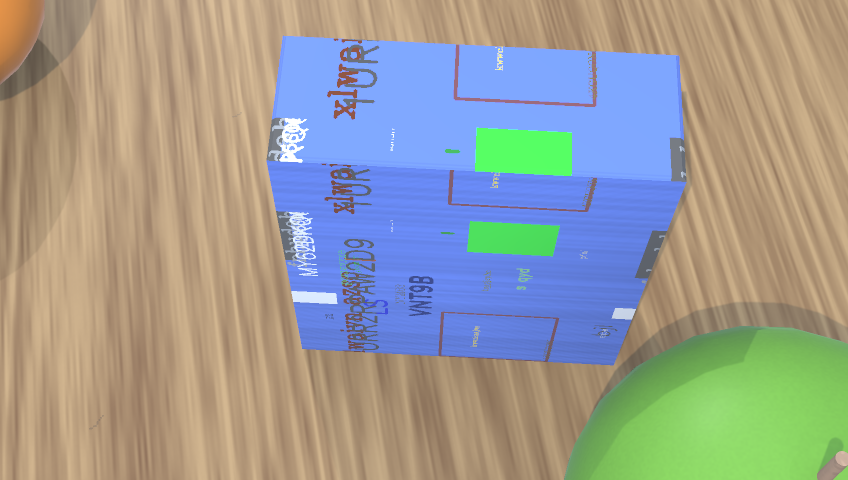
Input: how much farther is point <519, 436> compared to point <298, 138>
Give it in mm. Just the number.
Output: 67
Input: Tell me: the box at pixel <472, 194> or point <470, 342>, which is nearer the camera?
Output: box at pixel <472, 194>
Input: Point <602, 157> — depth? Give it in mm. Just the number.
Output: 221
